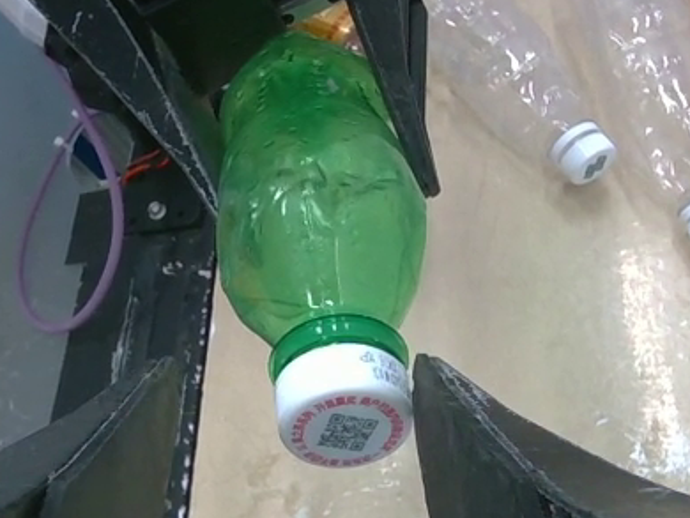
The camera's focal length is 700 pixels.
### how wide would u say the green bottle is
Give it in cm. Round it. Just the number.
6

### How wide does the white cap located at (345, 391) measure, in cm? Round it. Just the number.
3

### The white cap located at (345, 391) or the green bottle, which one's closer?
white cap

